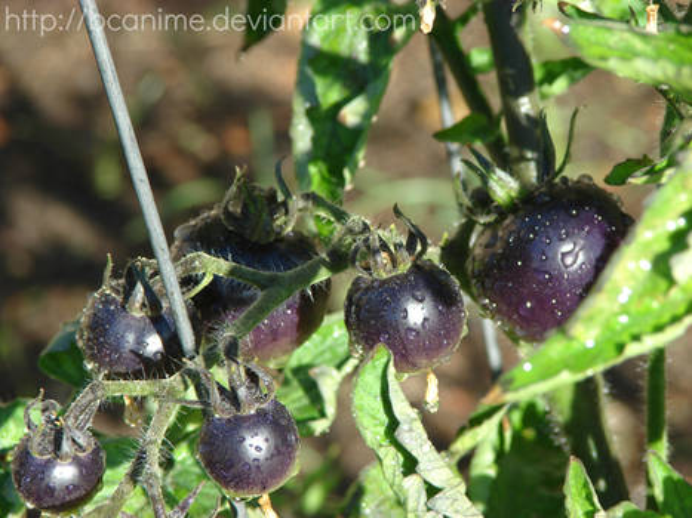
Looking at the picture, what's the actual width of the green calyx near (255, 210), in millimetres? Something like 21 mm.
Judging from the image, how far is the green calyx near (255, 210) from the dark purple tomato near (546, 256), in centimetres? Estimated: 8.7 cm.
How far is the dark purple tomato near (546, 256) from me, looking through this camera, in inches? Somewhere near 15.6 in.
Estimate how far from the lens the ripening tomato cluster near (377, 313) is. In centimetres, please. About 39.6 cm.
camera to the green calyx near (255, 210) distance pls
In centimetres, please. Estimated at 43.2 cm.
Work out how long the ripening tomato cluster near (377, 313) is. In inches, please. About 6.5 in.
